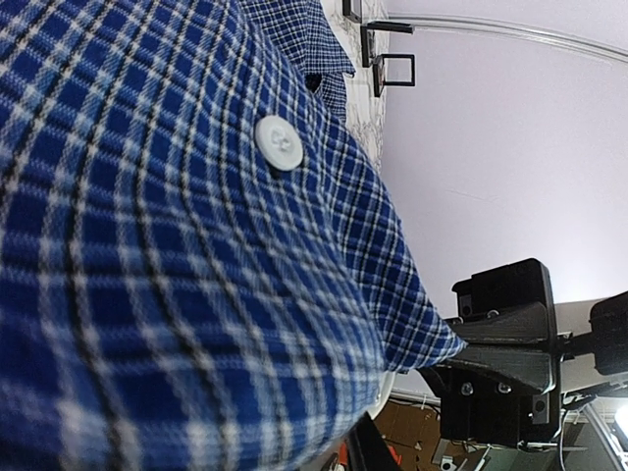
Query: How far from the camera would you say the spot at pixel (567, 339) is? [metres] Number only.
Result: 0.139
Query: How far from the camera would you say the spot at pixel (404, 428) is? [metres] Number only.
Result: 2.142
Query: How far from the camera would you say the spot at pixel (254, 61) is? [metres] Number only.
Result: 0.063
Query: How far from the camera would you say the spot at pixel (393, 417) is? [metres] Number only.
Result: 2.156
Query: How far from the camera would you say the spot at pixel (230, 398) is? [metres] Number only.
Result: 0.029
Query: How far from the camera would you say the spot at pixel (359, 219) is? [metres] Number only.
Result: 0.097
